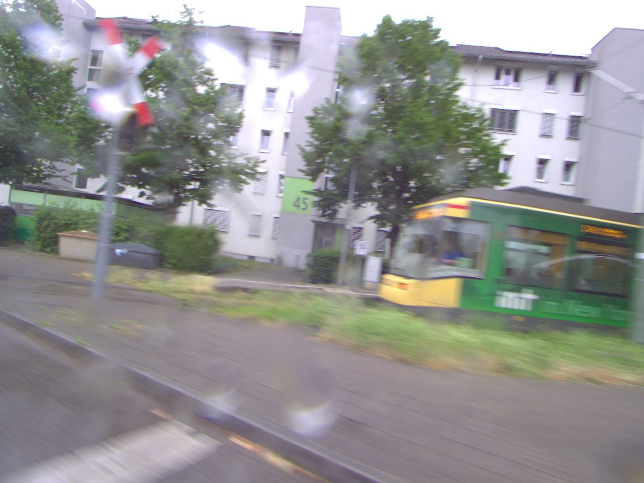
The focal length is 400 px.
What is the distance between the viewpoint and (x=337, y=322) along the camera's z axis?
23.8ft

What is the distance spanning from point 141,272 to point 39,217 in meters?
4.79

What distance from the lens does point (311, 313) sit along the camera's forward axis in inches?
282

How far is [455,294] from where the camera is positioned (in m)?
8.73

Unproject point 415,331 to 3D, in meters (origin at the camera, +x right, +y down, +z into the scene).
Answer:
(1.41, 1.30, 5.93)

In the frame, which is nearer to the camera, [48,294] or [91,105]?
[91,105]

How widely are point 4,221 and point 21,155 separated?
4.62 meters

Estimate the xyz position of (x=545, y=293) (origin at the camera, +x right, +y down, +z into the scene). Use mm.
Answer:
(5055, 1127, 8943)

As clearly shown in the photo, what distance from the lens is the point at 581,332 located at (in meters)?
8.40

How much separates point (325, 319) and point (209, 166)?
1234 cm

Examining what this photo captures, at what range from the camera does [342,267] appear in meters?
14.4

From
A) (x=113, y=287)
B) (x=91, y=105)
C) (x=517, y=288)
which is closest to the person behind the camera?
(x=91, y=105)

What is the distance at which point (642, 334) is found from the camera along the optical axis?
26.9 ft

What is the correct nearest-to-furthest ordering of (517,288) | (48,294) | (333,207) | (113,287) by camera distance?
(48,294), (517,288), (113,287), (333,207)

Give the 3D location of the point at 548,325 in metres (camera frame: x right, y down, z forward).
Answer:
(5.13, 1.82, 8.94)

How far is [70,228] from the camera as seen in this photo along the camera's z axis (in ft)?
45.2

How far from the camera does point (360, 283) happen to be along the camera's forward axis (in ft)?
47.5

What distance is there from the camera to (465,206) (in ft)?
29.0

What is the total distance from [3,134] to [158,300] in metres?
13.0

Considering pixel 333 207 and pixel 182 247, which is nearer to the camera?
pixel 182 247

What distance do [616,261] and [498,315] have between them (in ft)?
10.9

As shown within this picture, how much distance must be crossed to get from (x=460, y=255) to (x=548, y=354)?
3.57 metres

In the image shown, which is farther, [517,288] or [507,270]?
[507,270]
